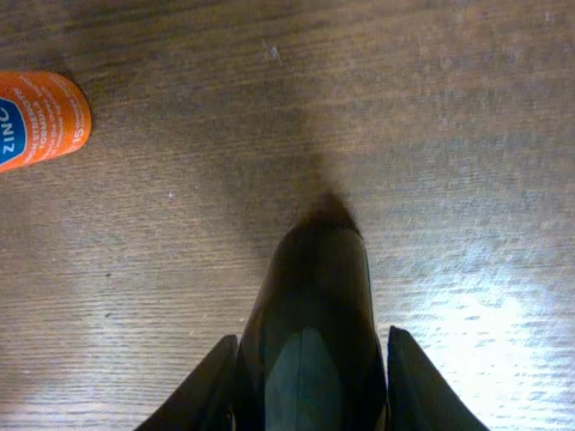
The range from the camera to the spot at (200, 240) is 15 cm.
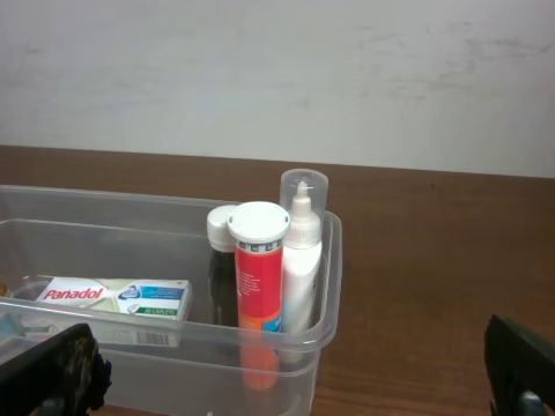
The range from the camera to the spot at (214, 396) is 23 cm.
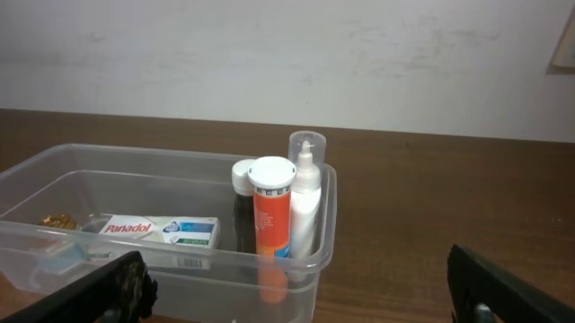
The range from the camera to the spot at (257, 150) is 54 cm.
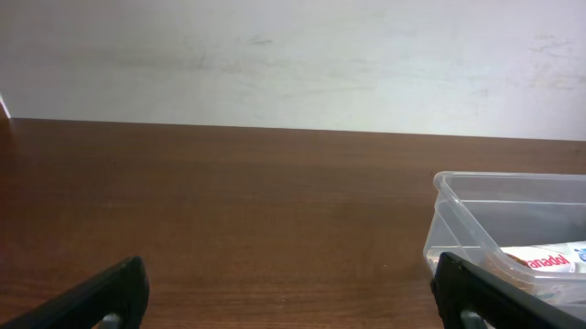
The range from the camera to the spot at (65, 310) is 6 cm.
